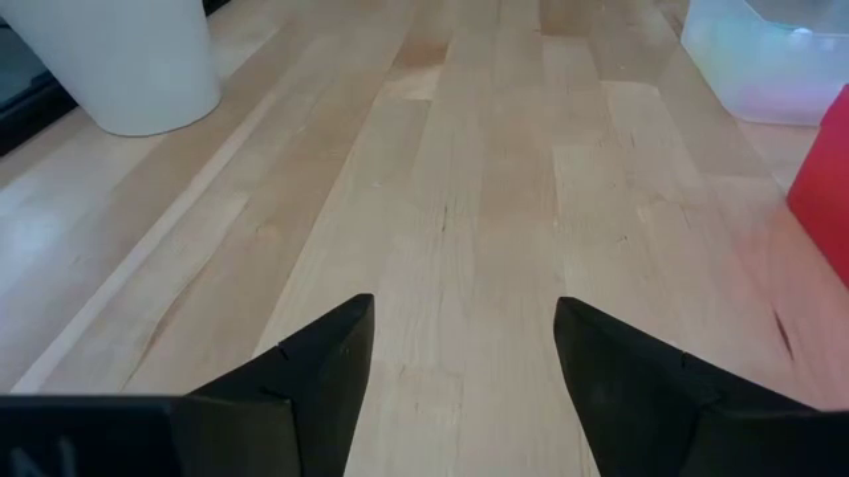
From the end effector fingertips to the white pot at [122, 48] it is 29.9 centimetres.
